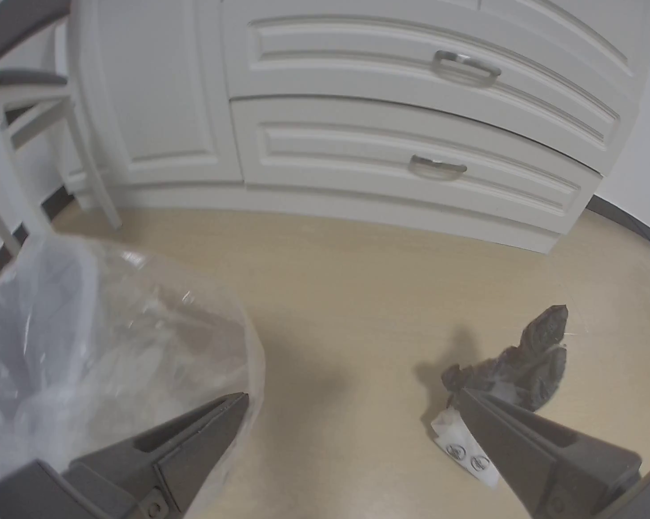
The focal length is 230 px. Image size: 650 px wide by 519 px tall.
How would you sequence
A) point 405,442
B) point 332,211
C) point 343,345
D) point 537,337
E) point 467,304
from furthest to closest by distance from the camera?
point 332,211
point 467,304
point 343,345
point 405,442
point 537,337

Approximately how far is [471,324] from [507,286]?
157mm

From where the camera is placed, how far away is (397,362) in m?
0.296

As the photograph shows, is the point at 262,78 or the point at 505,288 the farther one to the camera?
the point at 505,288

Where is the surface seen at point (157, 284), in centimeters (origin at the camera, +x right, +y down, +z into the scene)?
(-31.0, 4.0, 37.6)

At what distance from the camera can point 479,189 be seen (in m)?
0.404

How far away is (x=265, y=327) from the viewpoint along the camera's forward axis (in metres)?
0.339

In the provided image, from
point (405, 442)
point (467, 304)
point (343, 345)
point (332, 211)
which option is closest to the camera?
point (405, 442)

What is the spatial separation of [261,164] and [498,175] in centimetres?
48.1

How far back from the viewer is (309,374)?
287mm

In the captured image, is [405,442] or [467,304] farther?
[467,304]

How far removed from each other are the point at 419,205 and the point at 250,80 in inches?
16.17

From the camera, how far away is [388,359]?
0.982ft

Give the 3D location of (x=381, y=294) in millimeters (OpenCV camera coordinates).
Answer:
(97, 59, 383)

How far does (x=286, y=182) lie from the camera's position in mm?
485

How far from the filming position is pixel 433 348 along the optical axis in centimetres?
30.7

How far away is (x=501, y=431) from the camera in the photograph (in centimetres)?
5.1

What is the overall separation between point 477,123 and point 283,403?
0.531 meters

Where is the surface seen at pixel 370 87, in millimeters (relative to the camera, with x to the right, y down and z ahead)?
(67, -282, 326)

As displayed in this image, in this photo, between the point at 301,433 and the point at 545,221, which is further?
the point at 545,221

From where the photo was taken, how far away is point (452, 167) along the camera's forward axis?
38.2 centimetres

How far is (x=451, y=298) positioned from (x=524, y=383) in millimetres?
238

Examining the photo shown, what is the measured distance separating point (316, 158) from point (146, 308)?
16.55 inches
